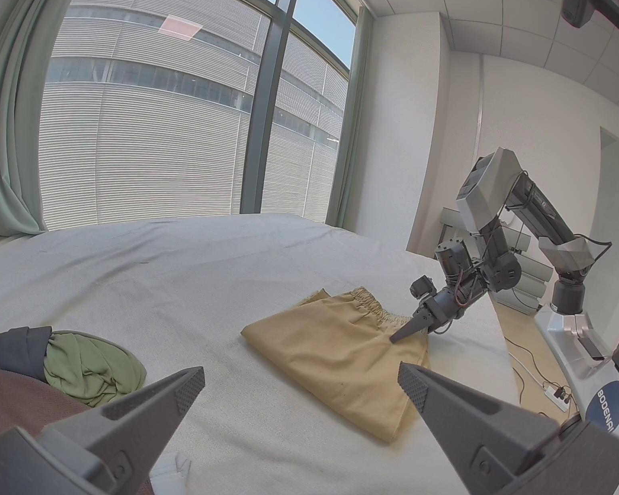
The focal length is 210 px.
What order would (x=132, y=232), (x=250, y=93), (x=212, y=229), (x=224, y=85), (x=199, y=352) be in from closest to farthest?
(x=199, y=352) < (x=132, y=232) < (x=212, y=229) < (x=224, y=85) < (x=250, y=93)

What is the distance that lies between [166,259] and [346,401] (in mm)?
550

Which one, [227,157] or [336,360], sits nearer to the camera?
[336,360]

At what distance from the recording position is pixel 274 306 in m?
0.402

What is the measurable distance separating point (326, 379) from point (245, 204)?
58.23 inches

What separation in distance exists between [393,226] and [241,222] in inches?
59.53

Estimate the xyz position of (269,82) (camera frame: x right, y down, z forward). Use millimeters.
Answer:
(-264, -1178, 1244)

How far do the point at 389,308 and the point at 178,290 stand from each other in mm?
477

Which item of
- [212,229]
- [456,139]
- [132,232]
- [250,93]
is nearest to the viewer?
[132,232]

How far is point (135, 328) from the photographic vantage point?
0.245 meters

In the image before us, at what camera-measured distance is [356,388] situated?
0.206 meters

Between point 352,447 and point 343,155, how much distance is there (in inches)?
85.34

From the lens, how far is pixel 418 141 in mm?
1751

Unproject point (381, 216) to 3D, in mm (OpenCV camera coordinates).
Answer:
(732, -322, 2055)

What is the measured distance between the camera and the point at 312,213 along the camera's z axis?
6.999 ft

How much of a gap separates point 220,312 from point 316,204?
6.208 ft

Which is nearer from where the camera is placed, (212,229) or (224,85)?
(212,229)

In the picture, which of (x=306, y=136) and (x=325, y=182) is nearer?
(x=306, y=136)

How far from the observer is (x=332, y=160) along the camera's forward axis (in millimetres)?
2125

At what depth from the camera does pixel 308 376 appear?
0.734 feet

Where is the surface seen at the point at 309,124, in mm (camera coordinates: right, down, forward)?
(8, -1108, 1733)

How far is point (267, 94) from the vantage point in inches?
50.08

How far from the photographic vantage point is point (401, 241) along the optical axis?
1.986 metres
